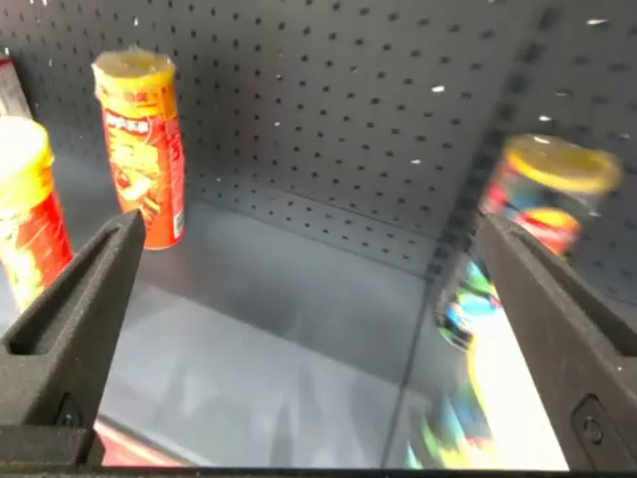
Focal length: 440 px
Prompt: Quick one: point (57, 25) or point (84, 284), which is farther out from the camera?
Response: point (57, 25)

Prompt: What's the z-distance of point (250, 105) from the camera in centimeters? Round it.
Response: 47 centimeters

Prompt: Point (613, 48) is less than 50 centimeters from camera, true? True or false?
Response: true

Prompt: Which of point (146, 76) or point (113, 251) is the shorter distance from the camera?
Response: point (113, 251)

